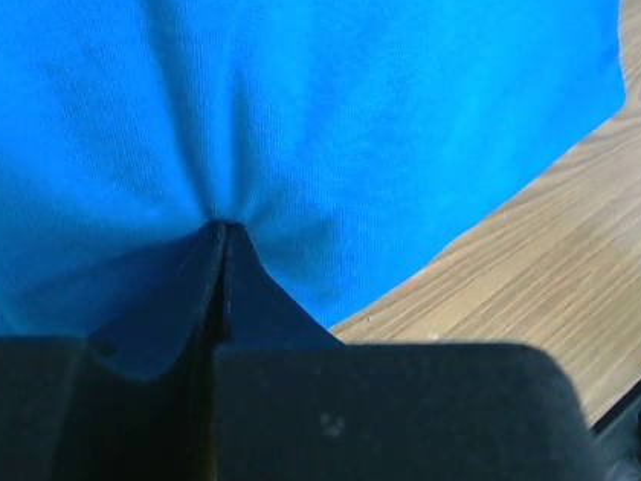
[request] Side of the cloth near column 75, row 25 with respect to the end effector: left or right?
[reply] left
